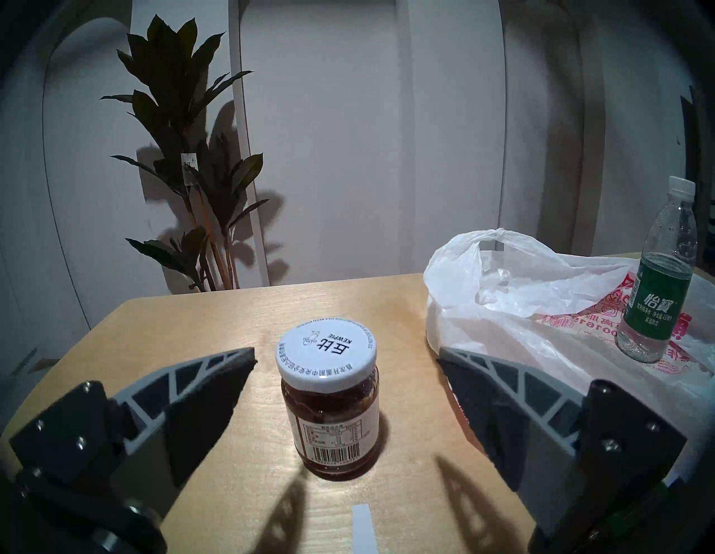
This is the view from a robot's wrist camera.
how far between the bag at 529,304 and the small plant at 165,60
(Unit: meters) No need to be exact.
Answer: 1.23 m
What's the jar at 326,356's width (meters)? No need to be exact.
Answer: 0.05 m
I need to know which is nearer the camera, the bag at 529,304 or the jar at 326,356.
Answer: the jar
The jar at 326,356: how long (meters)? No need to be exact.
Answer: 0.10 m
